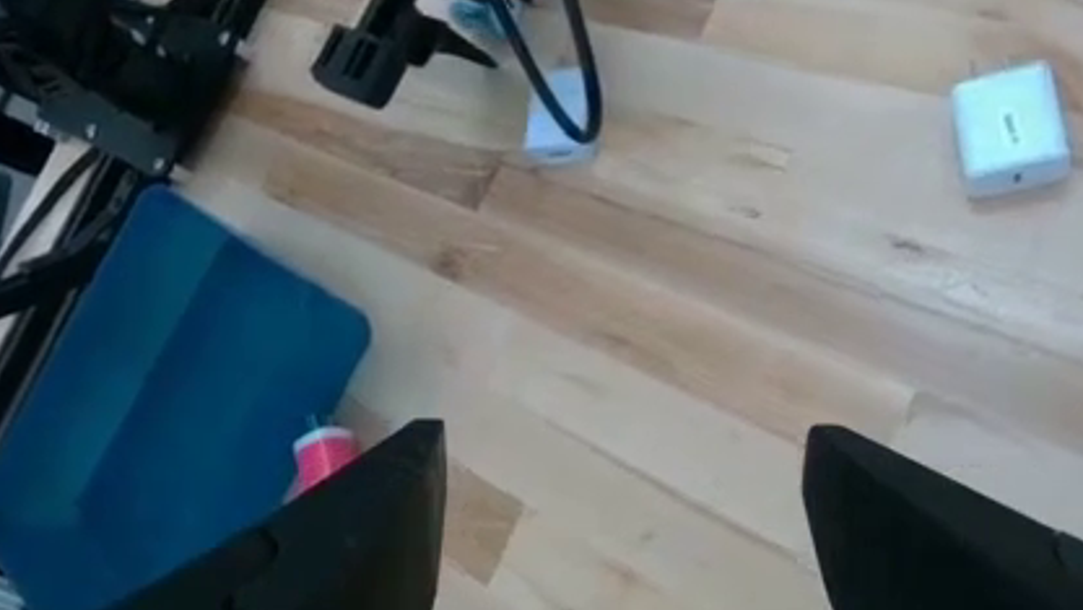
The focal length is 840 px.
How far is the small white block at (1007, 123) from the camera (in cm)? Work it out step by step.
Physical size ≈ 5.0 cm
Edges: (996, 74), (1022, 188)
Size in the image = sqrt((1022 - 996)^2 + (188 - 74)^2) = 117 px
Distance from the camera = focal length * physical size / size in the image = 840 * 5.0 / 117 = 35.9 cm
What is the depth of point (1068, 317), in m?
0.34
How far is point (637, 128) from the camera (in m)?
0.47
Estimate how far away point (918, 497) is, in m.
0.08
